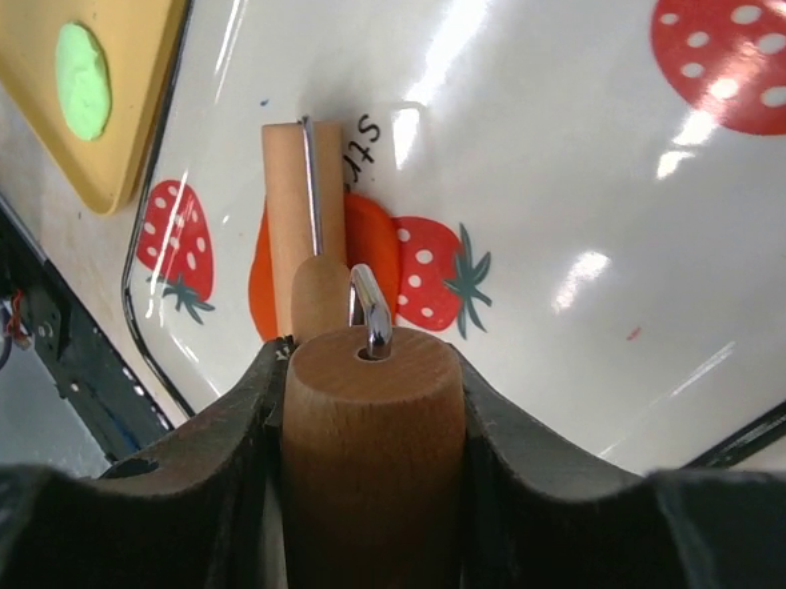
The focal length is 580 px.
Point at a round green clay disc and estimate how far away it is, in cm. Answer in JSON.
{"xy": [78, 61], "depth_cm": 33.9}
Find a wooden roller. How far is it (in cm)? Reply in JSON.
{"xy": [372, 428], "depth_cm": 8.2}
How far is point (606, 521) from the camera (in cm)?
3.2
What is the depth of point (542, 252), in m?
0.193
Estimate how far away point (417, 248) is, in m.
0.226
